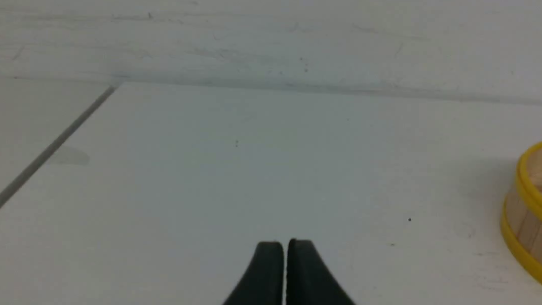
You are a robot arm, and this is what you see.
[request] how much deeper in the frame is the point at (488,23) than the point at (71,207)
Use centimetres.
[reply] 21.6 centimeters
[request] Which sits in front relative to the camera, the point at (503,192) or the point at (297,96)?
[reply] the point at (503,192)
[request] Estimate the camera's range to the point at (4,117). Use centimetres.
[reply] 67.2 centimeters
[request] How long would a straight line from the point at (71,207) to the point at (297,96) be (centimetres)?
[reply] 40.1 centimeters
